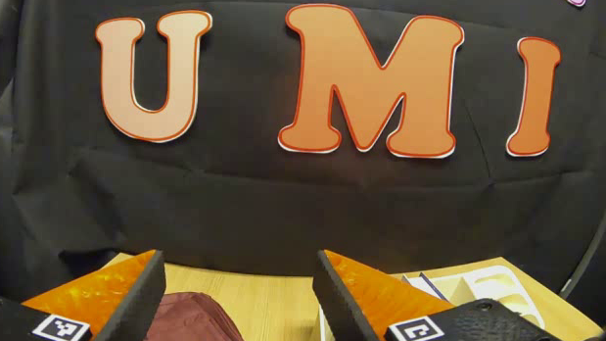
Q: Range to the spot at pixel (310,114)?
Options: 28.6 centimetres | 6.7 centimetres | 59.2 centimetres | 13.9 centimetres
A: 59.2 centimetres
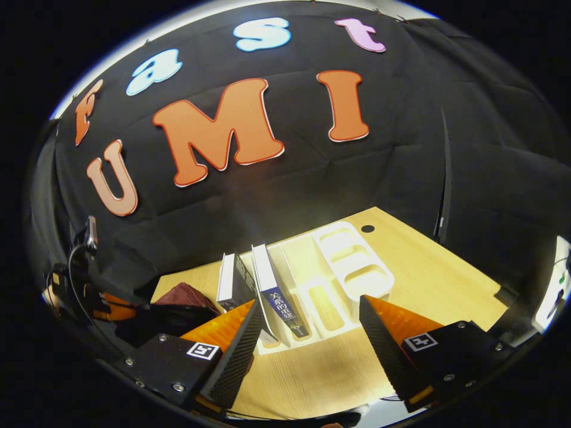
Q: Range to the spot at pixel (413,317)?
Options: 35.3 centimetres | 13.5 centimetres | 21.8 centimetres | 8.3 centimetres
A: 8.3 centimetres
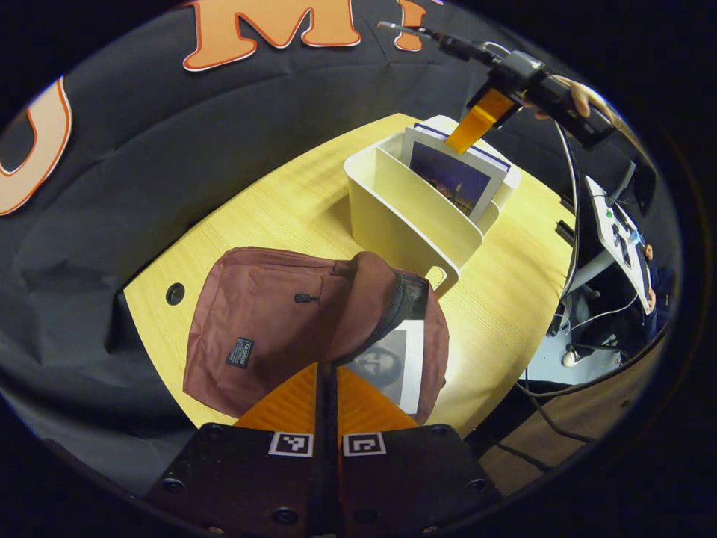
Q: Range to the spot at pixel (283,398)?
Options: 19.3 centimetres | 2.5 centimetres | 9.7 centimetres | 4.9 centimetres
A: 9.7 centimetres
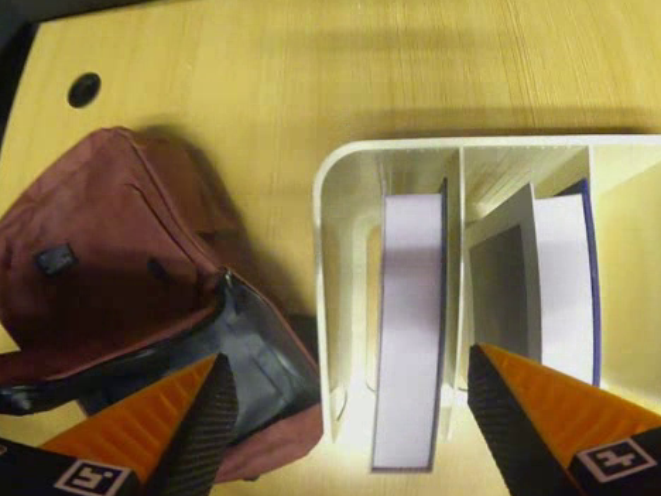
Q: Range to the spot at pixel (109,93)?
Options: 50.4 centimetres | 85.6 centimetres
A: 50.4 centimetres
